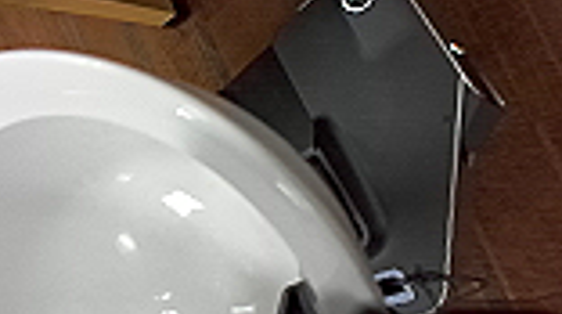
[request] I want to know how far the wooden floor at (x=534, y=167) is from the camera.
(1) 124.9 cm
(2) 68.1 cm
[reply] 2
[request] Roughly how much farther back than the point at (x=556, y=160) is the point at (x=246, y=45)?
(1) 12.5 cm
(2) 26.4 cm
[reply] 2
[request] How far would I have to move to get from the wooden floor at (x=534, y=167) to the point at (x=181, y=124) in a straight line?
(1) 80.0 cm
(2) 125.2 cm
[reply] 1
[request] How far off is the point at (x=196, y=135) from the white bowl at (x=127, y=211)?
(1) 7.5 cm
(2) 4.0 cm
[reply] 1
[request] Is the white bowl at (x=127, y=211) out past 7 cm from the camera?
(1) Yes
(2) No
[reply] 1
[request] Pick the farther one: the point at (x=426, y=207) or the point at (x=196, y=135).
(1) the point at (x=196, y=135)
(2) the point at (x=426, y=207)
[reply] 2
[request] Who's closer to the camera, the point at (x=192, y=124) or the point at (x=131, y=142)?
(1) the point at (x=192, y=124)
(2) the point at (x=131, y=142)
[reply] 1
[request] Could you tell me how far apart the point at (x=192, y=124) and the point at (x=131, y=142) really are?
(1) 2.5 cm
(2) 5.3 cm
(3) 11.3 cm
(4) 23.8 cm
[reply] 2
